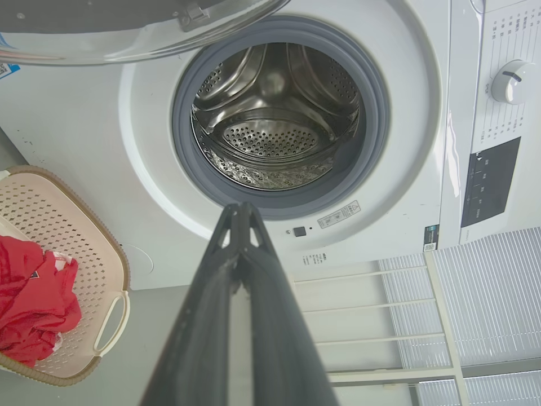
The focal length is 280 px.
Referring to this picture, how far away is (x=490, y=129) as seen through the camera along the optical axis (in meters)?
0.443

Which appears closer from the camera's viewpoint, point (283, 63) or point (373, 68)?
point (373, 68)

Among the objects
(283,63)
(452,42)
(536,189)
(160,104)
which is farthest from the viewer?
(283,63)

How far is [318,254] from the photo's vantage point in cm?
58.9

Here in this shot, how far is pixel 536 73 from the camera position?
38.6 cm

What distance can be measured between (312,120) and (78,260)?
69.2cm

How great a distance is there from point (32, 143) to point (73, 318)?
0.320 metres

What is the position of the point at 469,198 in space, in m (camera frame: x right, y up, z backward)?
(0.348, 0.008, -0.514)

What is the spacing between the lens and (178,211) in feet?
1.797

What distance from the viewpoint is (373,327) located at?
1910 millimetres

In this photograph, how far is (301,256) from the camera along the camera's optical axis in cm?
59.5

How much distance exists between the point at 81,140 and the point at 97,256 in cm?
22.8

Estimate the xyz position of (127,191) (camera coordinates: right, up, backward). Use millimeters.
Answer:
(-275, 22, -510)

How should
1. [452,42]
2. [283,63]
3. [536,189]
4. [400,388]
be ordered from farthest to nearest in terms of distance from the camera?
[400,388]
[283,63]
[536,189]
[452,42]

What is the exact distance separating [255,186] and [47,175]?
1.202ft

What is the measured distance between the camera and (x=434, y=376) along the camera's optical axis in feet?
5.635

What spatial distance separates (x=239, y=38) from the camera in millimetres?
374

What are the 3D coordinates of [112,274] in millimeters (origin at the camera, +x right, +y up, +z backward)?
(-314, -144, -525)

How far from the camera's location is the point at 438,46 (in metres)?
0.369

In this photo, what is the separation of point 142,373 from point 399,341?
1675 millimetres

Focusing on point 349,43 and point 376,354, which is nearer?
point 349,43

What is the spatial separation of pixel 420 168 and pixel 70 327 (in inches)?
24.97

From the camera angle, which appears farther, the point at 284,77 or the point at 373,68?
the point at 284,77
